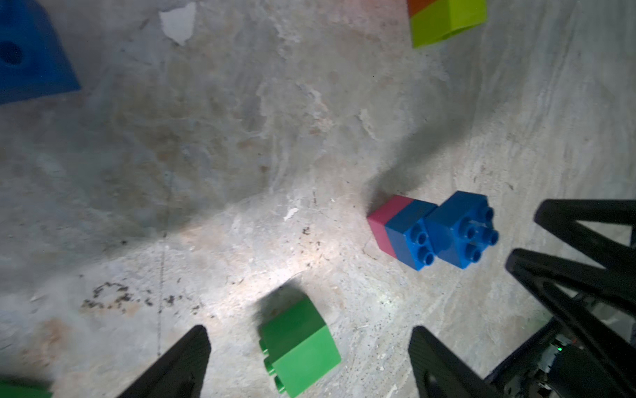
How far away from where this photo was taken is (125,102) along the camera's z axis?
0.112m

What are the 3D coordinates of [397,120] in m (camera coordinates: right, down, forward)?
(0.059, -0.055, 0.179)

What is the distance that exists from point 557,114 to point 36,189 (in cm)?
42.5

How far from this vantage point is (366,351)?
0.209 m

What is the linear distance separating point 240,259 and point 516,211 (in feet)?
0.946

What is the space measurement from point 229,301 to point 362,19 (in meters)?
0.192

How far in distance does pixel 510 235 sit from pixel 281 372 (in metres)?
0.272

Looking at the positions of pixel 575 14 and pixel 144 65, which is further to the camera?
pixel 575 14

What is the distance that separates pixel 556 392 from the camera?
1.050 feet

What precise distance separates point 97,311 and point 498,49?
337mm

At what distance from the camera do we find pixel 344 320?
0.192 m

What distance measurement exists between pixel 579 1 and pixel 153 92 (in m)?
0.385

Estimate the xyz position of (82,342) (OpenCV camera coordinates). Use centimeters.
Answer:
(-12.7, 7.2, 12.1)

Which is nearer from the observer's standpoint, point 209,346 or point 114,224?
point 209,346

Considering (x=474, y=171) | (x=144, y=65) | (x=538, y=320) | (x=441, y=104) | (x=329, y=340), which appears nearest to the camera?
(x=144, y=65)

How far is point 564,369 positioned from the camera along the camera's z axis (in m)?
0.318

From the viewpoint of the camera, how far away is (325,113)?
0.155 meters

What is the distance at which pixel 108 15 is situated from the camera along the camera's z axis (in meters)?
0.104

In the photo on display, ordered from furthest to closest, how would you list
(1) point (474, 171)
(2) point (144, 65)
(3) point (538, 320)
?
(3) point (538, 320)
(1) point (474, 171)
(2) point (144, 65)

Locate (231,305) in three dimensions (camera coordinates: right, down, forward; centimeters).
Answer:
(-5.7, 6.5, 15.2)

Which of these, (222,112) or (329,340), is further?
(329,340)

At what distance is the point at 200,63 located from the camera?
12.2 cm

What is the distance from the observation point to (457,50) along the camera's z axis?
190 mm
